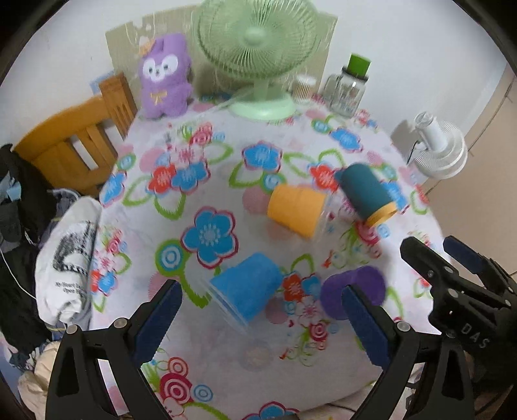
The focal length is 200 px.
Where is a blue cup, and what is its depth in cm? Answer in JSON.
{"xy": [243, 289], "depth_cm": 19.7}
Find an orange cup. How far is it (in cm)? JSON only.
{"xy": [297, 207], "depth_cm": 25.0}
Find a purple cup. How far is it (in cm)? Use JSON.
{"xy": [367, 277], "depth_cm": 19.3}
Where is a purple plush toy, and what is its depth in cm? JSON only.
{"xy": [164, 67], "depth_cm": 30.3}
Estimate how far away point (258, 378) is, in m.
0.203
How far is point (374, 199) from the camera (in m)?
0.277
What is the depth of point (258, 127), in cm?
40.2
